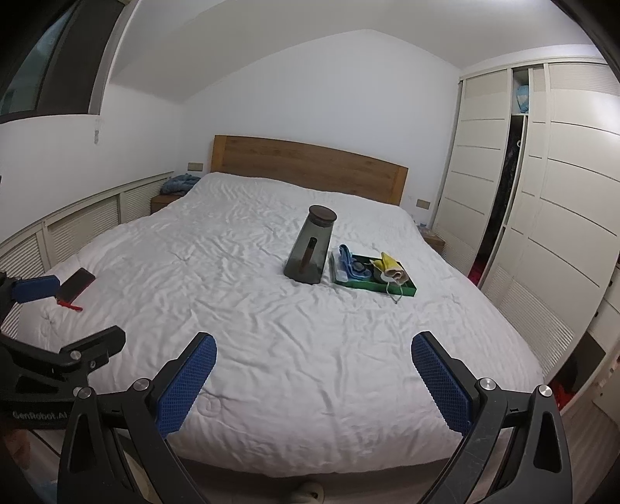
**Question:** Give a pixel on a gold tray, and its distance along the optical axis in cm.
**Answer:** No gold tray in this image

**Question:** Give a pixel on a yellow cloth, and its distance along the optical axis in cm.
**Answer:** (390, 262), 91.6 centimetres

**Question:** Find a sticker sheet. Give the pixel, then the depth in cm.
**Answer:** Not found

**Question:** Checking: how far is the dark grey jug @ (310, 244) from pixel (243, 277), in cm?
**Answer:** 24.6 centimetres

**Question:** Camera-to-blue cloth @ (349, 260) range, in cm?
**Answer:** 92.2 centimetres

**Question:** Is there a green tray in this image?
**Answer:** Yep

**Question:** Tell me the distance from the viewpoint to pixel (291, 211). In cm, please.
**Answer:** 159.0 centimetres

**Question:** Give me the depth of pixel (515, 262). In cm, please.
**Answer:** 136.7 centimetres

